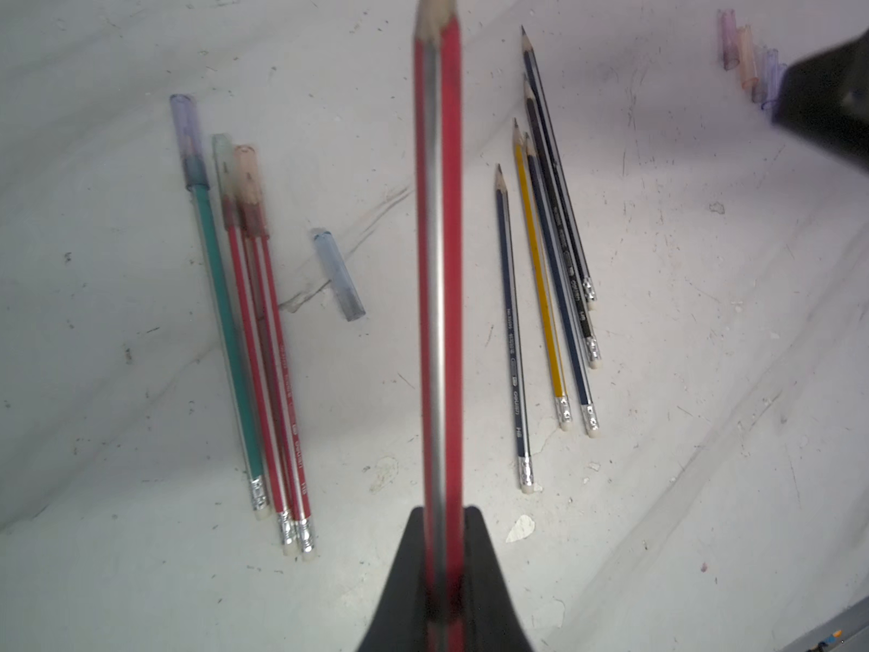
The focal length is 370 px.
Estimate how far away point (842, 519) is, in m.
0.27
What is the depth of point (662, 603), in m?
0.22
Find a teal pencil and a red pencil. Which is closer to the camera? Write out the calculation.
Teal pencil: at (184, 112), depth ≈ 19.4 cm
Red pencil: at (438, 32), depth ≈ 4.9 cm
Comparison: 4.9 < 19.4
Closer: red pencil
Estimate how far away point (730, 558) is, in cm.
23.9
